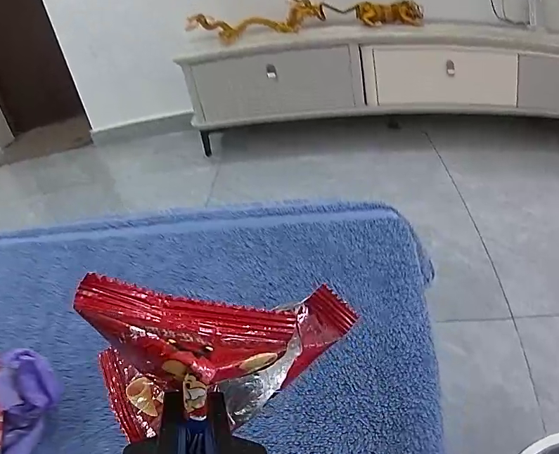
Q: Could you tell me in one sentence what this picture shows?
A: A gripper holds a crumpled red snack wrapper over a fuzzy blue surface, with a grey tiled floor and a low cabinet with drawers against a white wall behind it.
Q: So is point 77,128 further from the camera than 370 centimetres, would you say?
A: No.
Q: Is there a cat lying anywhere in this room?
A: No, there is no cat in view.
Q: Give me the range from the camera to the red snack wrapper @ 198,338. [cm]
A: 12
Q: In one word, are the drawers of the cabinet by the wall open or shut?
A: Shut
